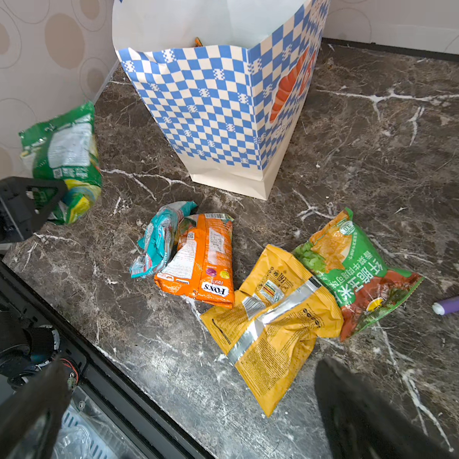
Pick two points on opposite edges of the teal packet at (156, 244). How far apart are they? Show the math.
Physical span ≈ 14.2 cm
Edges: (140, 277), (178, 201)
Apparent span = √((178 - 140)² + (277 - 201)²) = 85 px
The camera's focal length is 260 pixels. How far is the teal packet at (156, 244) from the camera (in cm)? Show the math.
Distance = focal length · physical span / apparent span = 260 · 14.2 / 85 = 43.4 cm
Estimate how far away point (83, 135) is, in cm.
35.8
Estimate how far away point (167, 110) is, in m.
0.330
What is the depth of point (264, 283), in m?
0.382
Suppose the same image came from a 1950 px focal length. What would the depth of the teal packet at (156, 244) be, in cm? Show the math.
Distance = focal length · physical span / apparent span = 1950 · 14.2 / 85 = 325.8 cm
